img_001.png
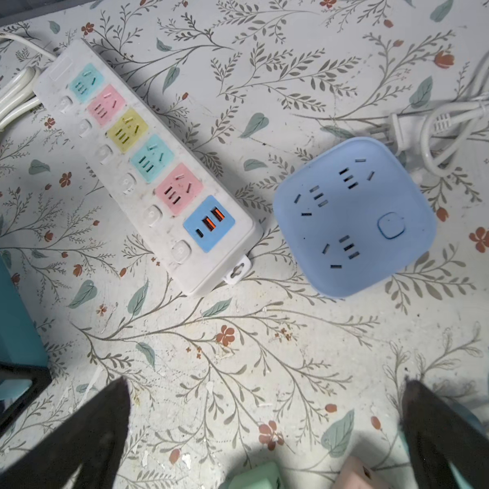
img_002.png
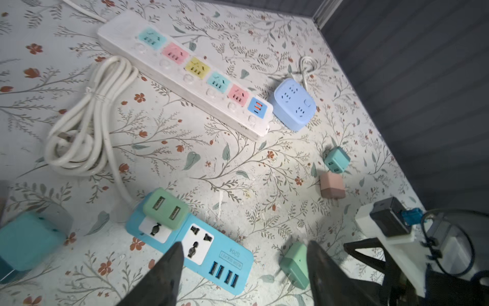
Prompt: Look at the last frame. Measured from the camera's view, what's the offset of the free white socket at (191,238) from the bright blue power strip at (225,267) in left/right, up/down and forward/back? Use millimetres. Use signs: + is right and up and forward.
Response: (-41, 35, -3)

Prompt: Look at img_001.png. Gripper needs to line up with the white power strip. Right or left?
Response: left

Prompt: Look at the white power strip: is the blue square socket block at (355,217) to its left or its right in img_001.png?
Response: right

